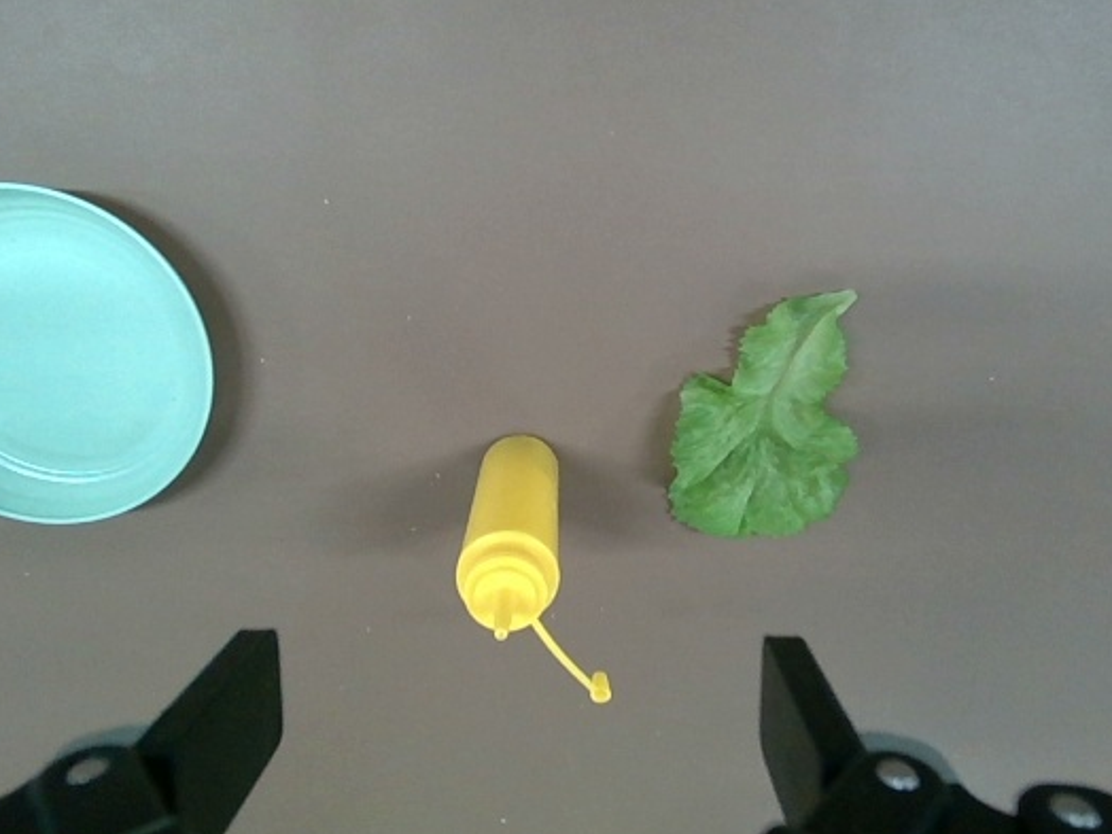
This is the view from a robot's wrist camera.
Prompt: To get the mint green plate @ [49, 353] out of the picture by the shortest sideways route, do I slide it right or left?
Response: left

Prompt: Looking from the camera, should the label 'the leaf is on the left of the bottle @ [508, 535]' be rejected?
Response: yes

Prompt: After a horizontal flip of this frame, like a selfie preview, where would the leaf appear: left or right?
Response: left

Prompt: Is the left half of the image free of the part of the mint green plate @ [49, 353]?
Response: no

